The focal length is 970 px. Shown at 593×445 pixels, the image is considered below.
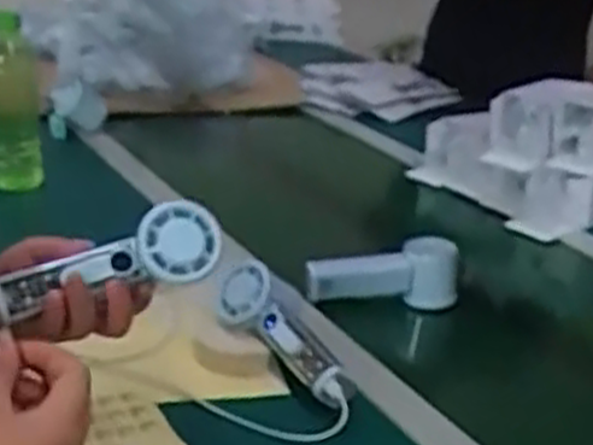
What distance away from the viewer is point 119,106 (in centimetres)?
169.5

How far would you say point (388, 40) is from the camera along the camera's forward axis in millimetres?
2873

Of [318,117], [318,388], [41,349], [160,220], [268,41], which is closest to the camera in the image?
[41,349]

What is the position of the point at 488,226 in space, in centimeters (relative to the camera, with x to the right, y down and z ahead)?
(26.9, 0.5, 135.4)

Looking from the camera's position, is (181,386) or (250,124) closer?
(181,386)

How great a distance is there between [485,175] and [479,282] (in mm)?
150

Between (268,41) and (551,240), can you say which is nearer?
(551,240)

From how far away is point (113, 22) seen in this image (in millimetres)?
1712

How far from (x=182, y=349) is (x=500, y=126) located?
0.62 meters

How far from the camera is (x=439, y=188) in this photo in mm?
1368

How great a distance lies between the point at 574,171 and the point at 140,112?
809 mm

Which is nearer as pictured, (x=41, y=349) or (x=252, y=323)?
(x=41, y=349)

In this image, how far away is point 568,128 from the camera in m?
1.27

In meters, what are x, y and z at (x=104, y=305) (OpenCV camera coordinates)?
(-0.133, 0.058, 0.670)

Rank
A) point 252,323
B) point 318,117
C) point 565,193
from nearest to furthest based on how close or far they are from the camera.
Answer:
1. point 252,323
2. point 565,193
3. point 318,117

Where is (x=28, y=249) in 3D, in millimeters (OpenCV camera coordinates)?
(-184, 18, 665)

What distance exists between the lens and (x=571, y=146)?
1271 millimetres

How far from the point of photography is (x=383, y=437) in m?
0.69

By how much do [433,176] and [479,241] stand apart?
0.461ft

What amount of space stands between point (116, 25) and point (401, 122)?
0.55 metres

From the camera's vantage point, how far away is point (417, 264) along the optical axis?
3.130 feet

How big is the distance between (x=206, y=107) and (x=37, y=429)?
1.29m

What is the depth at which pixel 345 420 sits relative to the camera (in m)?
0.72
